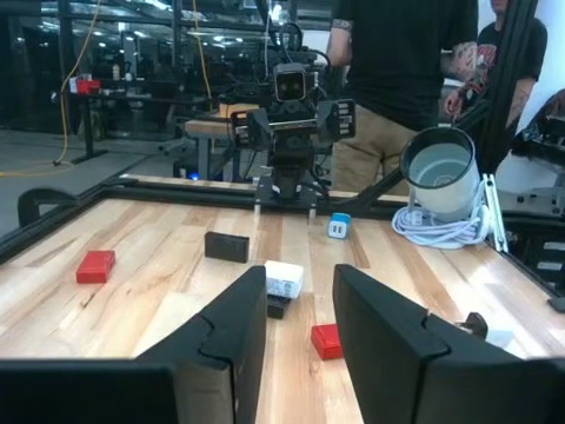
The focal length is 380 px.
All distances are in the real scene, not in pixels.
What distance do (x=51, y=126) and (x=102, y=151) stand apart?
2.243ft

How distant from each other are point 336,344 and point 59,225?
48.9cm

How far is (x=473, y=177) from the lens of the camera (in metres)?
0.614

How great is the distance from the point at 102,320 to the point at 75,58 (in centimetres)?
472.3

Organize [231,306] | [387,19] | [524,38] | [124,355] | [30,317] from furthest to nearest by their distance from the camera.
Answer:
[387,19] → [524,38] → [30,317] → [124,355] → [231,306]

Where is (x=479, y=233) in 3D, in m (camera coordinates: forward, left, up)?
(0.645, -0.329, -0.036)

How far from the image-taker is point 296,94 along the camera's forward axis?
1.844ft

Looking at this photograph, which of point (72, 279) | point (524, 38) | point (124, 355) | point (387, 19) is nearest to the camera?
point (124, 355)

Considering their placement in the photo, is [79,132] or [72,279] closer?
[72,279]

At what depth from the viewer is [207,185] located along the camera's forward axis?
90.1cm

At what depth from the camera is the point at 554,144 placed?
842 mm

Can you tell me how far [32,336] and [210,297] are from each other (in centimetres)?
18.2

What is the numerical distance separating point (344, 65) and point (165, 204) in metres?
0.950

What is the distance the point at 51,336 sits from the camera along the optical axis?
1.179 feet

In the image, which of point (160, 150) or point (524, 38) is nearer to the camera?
point (524, 38)

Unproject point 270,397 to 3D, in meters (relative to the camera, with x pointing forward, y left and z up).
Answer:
(0.316, 0.011, -0.155)

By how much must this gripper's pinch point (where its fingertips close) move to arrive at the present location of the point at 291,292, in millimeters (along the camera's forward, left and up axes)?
(319, -3, -70)

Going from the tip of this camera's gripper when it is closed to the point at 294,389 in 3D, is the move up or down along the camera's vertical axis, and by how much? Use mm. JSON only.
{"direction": "down", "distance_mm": 132}

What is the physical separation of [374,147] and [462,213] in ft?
2.955

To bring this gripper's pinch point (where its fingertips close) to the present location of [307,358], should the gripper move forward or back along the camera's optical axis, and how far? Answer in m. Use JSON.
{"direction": "forward", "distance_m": 0.254}

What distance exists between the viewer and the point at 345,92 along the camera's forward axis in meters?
1.444

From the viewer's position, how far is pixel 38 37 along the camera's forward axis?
416.8 cm

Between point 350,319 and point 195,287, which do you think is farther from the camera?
point 195,287

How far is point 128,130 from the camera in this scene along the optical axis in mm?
4877

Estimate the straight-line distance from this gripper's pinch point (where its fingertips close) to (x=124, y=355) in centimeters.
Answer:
30.2

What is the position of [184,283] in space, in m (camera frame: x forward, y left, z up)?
(0.476, 0.124, -0.090)

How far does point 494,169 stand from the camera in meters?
0.730
